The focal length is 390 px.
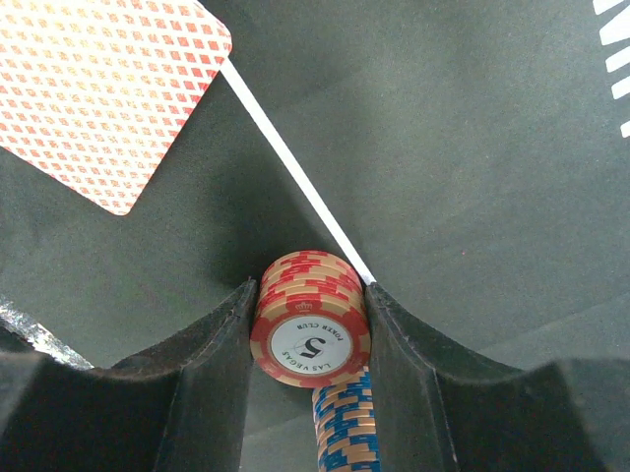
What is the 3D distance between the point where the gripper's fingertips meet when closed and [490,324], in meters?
0.077

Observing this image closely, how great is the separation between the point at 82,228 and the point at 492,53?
0.148 metres

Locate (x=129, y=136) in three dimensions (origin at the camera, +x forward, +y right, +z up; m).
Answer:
(0.105, -0.051, 0.028)

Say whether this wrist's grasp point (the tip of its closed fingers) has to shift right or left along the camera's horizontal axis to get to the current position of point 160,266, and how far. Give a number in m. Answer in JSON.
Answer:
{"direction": "left", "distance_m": 0.058}

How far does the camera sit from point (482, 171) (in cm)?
12.7

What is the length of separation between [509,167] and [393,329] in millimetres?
70

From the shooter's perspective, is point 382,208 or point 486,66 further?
point 382,208

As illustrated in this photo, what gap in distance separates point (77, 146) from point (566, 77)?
141 millimetres

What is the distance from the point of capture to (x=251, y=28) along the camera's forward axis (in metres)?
0.107

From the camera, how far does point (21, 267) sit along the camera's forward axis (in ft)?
0.491

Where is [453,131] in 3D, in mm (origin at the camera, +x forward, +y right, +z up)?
(120, 43, 34)

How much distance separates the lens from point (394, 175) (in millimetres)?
128

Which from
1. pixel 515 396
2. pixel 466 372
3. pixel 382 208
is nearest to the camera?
pixel 515 396

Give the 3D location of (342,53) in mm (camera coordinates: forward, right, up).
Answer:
(110, 8, 53)

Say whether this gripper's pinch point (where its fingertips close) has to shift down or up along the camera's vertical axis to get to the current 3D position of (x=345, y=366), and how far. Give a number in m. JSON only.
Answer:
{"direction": "down", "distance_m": 0.024}

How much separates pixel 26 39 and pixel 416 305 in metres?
0.147

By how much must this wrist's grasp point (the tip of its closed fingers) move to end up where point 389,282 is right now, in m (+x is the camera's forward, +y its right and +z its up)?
(0.001, 0.030, 0.003)

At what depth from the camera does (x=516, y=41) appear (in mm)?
107

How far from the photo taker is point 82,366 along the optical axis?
186 millimetres

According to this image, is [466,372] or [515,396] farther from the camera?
[466,372]

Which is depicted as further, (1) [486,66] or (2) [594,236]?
(2) [594,236]

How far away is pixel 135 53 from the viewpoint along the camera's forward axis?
0.310 feet

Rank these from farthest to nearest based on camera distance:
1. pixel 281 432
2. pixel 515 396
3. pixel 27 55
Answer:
pixel 281 432, pixel 27 55, pixel 515 396

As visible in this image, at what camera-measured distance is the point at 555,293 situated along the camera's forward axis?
0.151 metres

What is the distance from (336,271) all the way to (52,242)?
10.7cm

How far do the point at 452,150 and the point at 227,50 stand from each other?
74 millimetres

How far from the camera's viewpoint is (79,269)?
15.0 cm
